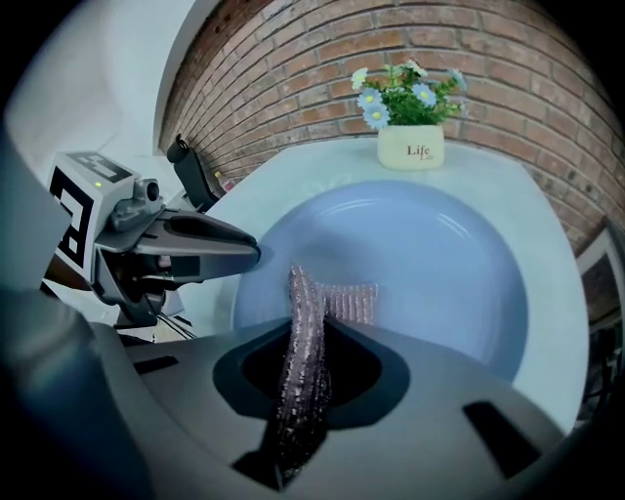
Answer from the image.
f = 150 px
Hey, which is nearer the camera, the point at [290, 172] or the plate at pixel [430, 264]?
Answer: the plate at pixel [430, 264]
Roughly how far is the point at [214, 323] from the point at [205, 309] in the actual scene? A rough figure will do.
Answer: 34 mm
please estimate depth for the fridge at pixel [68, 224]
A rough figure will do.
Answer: I'd need a view that shows the fridge, and this one doesn't.
